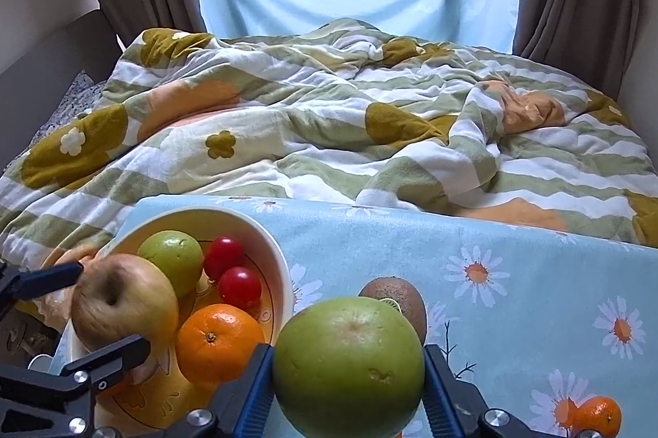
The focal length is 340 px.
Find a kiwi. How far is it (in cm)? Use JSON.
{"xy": [400, 291], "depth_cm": 21.3}
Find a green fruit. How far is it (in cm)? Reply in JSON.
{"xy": [348, 357], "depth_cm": 9.1}
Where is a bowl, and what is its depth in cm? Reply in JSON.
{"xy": [145, 407], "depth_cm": 20.2}
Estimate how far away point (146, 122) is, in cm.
65.0
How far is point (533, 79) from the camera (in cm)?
79.1
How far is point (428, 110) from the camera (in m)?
0.687
